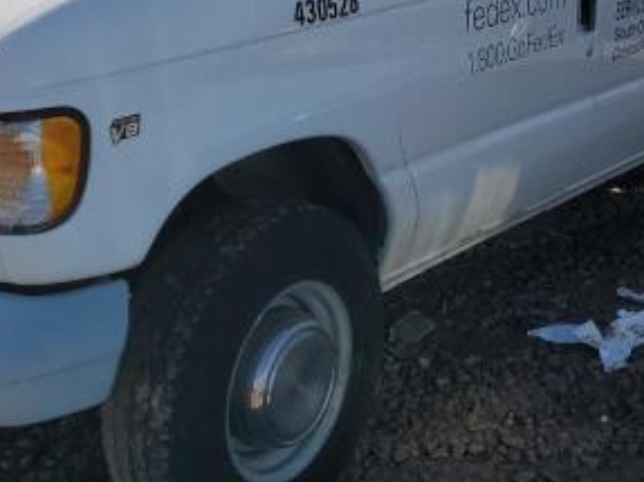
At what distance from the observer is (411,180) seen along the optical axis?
294 centimetres

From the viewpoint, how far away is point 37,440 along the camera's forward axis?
3.27 metres

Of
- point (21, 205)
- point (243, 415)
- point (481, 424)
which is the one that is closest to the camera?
point (21, 205)

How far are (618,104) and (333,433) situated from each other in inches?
66.6

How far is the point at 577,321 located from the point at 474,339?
0.44m

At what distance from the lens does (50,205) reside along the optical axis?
2.12 m

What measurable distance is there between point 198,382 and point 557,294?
2239 millimetres

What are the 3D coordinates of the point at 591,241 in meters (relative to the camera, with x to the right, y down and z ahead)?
(1.18, -0.01, 4.86)

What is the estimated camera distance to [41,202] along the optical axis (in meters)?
2.11

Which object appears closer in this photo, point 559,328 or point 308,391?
point 308,391

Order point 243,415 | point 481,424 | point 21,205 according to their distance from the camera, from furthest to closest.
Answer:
point 481,424 → point 243,415 → point 21,205

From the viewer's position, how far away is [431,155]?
119 inches

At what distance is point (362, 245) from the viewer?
2800mm

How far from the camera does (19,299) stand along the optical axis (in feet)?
7.09

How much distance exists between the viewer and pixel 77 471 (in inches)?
123

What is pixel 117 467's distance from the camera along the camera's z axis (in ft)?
8.20

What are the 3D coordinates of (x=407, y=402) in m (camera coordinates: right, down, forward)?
(0.27, 0.51, 3.52)

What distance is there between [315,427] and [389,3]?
1.12m

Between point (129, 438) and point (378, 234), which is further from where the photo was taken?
point (378, 234)

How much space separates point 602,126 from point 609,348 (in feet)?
2.51

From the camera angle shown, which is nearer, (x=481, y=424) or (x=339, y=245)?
(x=339, y=245)

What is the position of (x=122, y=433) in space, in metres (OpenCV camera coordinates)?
(-0.45, 0.43, 2.44)

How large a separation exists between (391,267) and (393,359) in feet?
2.61
